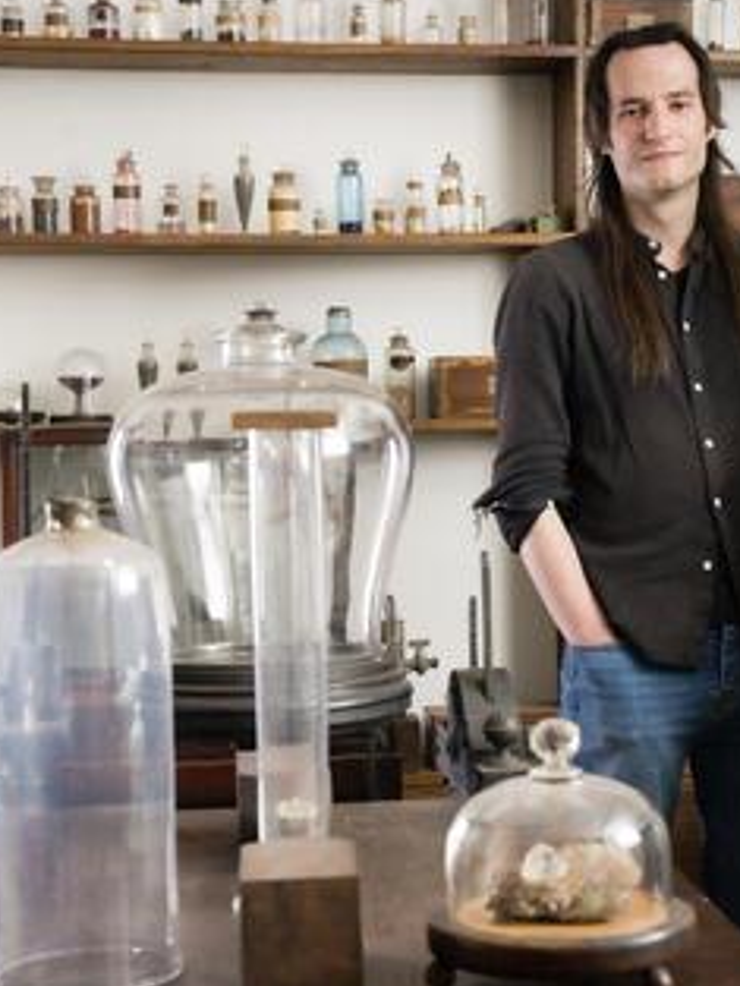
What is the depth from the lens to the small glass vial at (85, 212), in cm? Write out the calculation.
Edges: (85, 183), (84, 235)
True size across the view ≈ 10.8 cm
Size in the image = √((85 - 84)² + (235 - 183)²) = 52 px
Focal length ≈ 1850 px
Depth = focal length · true size / size in the image = 1850 · 10.8 / 52 = 384.2 cm
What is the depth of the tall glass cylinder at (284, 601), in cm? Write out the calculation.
Edges: (284, 411), (284, 840)
True size across the view ≈ 35.6 cm
Size in the image = 840 - 411 = 429 px
Depth = focal length · true size / size in the image = 1850 · 35.6 / 429 = 153.5 cm
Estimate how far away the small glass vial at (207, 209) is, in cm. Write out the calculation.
Edges: (207, 179), (207, 233)
True size across the view ≈ 11.2 cm
Size in the image = 233 - 179 = 54 px
Depth = focal length · true size / size in the image = 1850 · 11.2 / 54 = 383.7 cm
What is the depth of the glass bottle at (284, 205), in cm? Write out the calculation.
Edges: (284, 169), (284, 233)
True size across the view ≈ 13.5 cm
Size in the image = 233 - 169 = 64 px
Depth = focal length · true size / size in the image = 1850 · 13.5 / 64 = 390.2 cm
